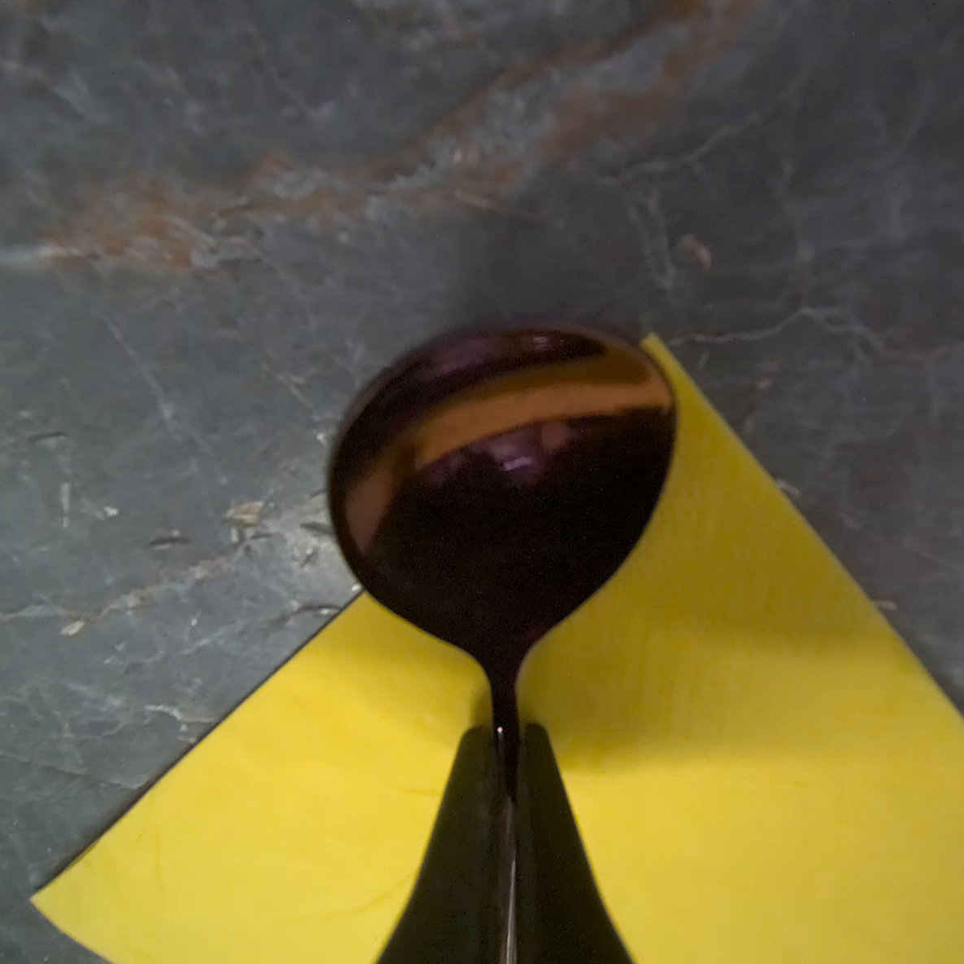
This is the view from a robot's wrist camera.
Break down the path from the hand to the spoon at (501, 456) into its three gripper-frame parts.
0.0 cm right; 5.4 cm up; 0.3 cm forward
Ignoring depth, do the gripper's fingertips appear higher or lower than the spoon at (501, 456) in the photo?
lower
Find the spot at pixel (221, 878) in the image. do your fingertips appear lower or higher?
higher
